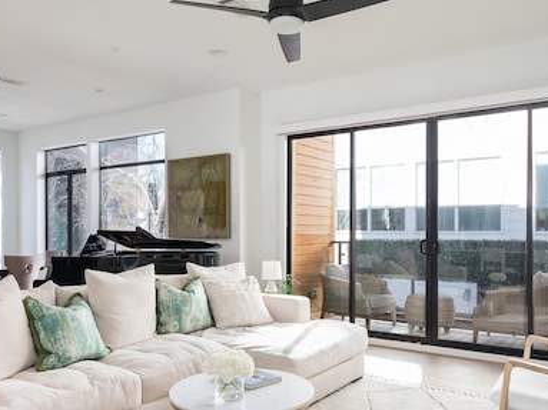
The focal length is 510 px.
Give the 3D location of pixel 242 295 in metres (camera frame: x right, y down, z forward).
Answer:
(-0.26, 0.76, 4.23)

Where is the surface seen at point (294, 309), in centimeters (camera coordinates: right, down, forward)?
(17, 91, 434)

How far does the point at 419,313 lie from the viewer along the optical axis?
5.29 m

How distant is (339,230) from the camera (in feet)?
19.6

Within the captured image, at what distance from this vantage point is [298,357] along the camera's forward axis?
3.28 m

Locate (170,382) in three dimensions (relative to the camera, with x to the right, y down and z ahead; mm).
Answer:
(-623, 1076, 3017)

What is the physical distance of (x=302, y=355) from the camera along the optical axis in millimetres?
3331

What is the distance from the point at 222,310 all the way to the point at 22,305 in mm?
1558

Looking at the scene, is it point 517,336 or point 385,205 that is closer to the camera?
point 517,336

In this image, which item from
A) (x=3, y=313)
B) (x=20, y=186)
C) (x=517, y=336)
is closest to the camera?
(x=3, y=313)

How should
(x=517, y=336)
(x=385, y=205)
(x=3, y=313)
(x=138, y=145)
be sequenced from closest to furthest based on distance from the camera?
(x=3, y=313) < (x=517, y=336) < (x=385, y=205) < (x=138, y=145)

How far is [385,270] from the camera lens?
5.58 metres

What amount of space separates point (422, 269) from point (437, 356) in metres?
0.90

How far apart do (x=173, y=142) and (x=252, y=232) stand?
5.53 feet

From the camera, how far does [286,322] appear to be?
4.32 m

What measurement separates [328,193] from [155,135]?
9.54 ft

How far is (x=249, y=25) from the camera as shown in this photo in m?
4.36

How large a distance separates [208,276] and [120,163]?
4196 millimetres

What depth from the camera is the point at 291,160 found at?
20.7 ft

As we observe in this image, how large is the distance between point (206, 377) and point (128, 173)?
552 cm

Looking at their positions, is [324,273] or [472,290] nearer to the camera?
[472,290]

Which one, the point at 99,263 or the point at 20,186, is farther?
the point at 20,186

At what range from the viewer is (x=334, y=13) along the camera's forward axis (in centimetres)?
300
